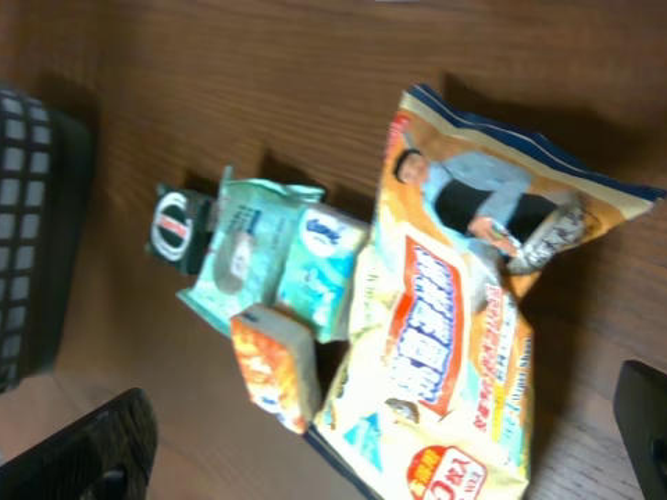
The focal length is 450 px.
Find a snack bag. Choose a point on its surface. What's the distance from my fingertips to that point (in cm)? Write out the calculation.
Where the fingertips would meet: pixel (370, 413), depth ≈ 9.5 cm
Snack bag: pixel (261, 206), depth ≈ 29.9 cm
Ahead = object depth - fingertip depth = 29.9 - 9.5 = 20.4 cm
Right of the fingertips ≈ -7.2 cm
Down from the fingertips ≈ -6.2 cm
Distance = √(ahead² + right² + down²) = √(20.4² + (-7.2)² + (-6.2)²) = 22.5 cm
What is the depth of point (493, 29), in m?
0.237
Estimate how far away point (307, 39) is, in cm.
31.5
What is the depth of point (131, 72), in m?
0.456
